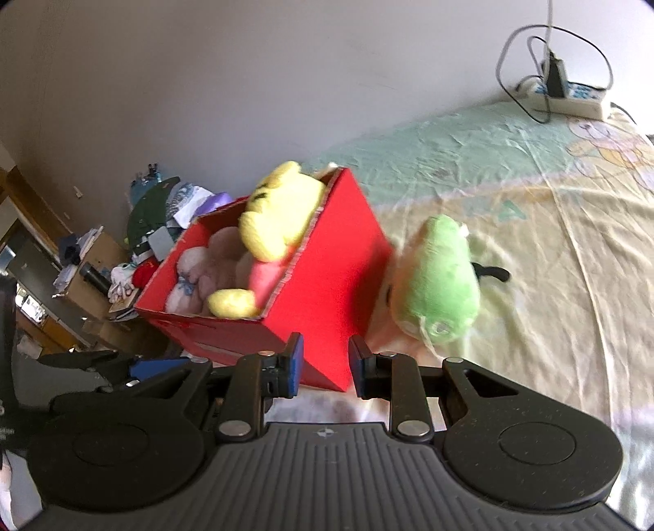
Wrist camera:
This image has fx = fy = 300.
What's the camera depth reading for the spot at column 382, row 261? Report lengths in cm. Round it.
35

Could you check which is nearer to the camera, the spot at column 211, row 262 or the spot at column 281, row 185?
spot at column 281, row 185

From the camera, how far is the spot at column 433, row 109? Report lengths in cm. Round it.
57

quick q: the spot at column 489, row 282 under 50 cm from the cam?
Yes.

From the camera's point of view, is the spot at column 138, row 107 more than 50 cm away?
Yes.

